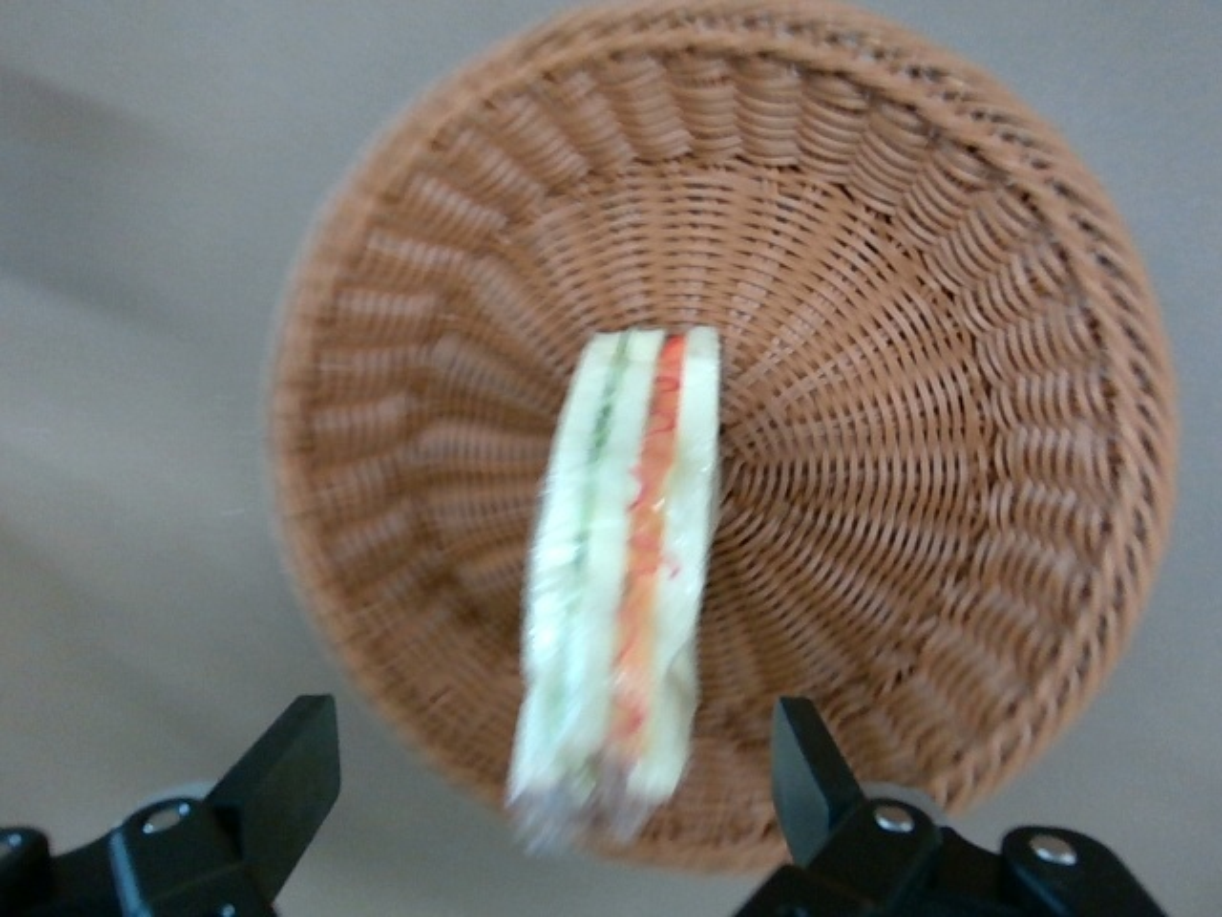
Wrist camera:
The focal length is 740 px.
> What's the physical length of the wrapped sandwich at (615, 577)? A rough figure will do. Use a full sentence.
The longest side of the wrapped sandwich at (615, 577) is approximately 6 inches.
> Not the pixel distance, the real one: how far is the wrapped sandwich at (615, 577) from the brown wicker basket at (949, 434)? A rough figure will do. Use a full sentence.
The distance from the wrapped sandwich at (615, 577) to the brown wicker basket at (949, 434) is 5 inches.
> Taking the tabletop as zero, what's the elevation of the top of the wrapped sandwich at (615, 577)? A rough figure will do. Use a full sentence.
The top of the wrapped sandwich at (615, 577) is 5 inches above the tabletop.
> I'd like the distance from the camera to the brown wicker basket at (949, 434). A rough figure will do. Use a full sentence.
From the viewpoint of this photo, the brown wicker basket at (949, 434) is 10 inches away.
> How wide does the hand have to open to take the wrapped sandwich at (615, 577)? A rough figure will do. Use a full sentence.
In reality, the wrapped sandwich at (615, 577) is 2 inches wide.
